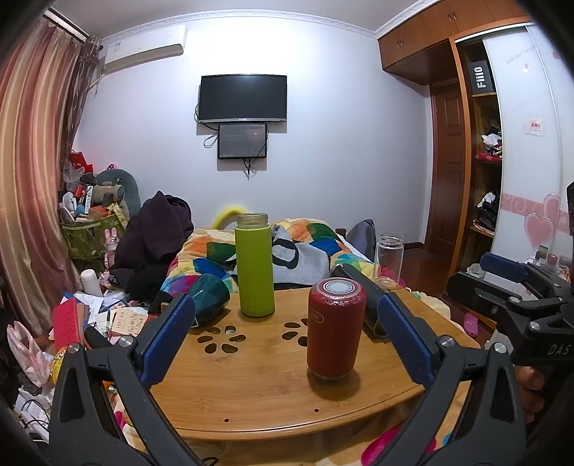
Operator: Looking at the green bottle @ (252, 230), how wide is it in cm?
Robot: 6.1
Operator: Estimate the distance between the camera and the green bottle @ (252, 230). Answer in cm.
Robot: 34.6
